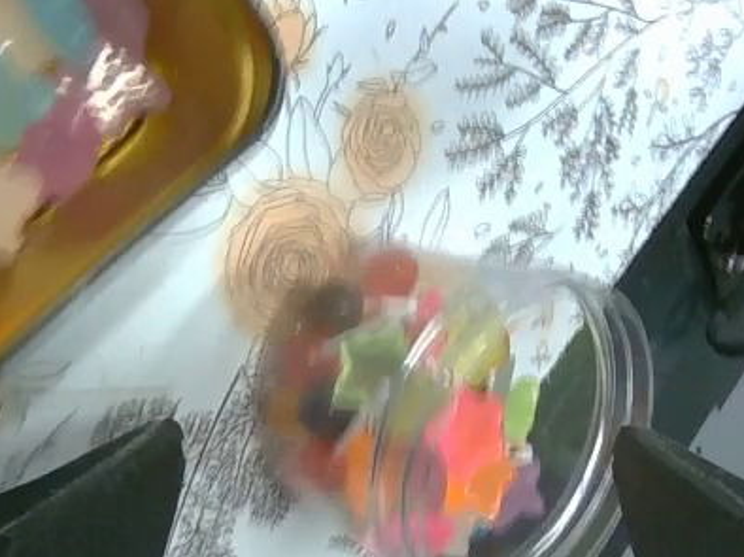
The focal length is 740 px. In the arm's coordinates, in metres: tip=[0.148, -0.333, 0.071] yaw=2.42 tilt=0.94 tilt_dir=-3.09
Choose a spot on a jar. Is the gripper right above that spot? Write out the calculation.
Jar: at (446, 397)
Going straight down, the gripper lands at: (265, 387)
Gap right in the image ≈ 0.021 m
Gap up in the image ≈ 0.003 m
Image right, in the arm's axes = (cos(yaw), sin(yaw)) = (cos(2.42), sin(2.42)) = (-0.751, 0.661)
Image up, in the arm's axes = (-sin(yaw), cos(yaw)) = (-0.661, -0.751)
Move = gap right * image right + gap up * image up = 0.021 * (-0.751, 0.661) + 0.003 * (-0.661, -0.751) = (-0.018, 0.012) m
Target = tip + move = (0.148, -0.333) + (-0.018, 0.012) = (0.130, -0.321) m
Distance to move = sqrt((-0.018)^2 + 0.012^2) = 0.022 m
Lined up (within 0.02 m)? 0.022 >= 0.02, so no
